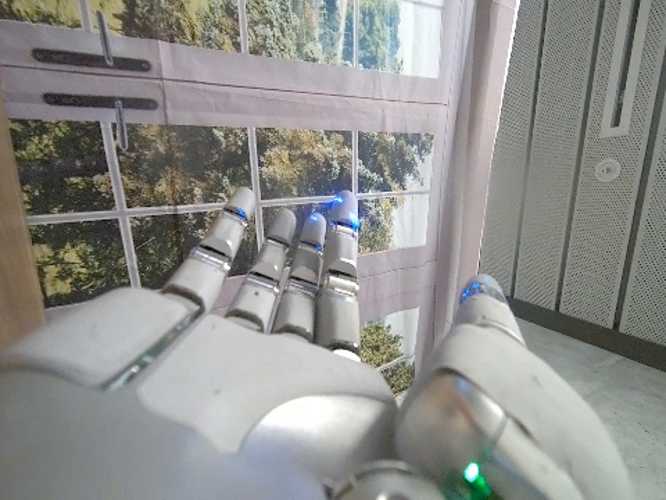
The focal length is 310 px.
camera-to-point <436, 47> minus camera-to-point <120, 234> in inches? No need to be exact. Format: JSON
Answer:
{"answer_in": 7}
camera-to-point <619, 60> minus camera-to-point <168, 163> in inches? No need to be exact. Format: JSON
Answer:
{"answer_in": 22}
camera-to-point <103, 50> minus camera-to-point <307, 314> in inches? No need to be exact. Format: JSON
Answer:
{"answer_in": 12}
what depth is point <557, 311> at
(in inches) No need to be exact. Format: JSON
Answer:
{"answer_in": 49}
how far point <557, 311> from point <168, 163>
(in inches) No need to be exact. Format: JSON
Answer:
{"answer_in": 56}
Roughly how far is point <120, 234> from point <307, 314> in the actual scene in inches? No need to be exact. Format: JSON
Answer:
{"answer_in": 18}
